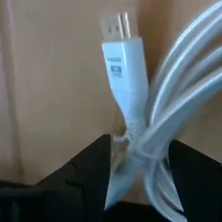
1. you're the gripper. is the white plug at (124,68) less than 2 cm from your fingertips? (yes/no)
No
